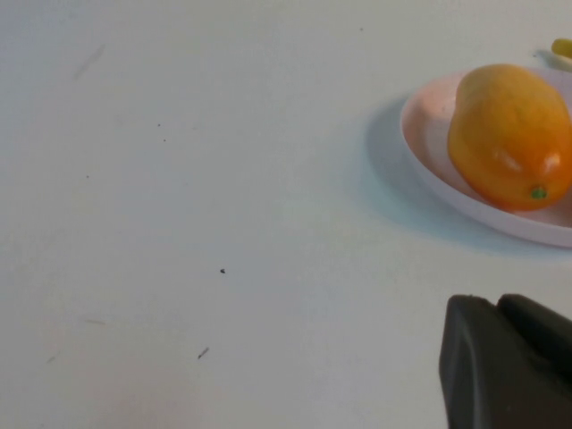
the pink plate at [430, 153] compared to the mango at [510, 134], nearer: the mango
the surface at [243, 132] observed depth: 39 cm
distance from camera to the surface at [111, 117]: 41 cm
farther from camera (the surface at [438, 104] vs the surface at [468, 290]): the surface at [438, 104]
camera range to the surface at [151, 244]: 31 cm
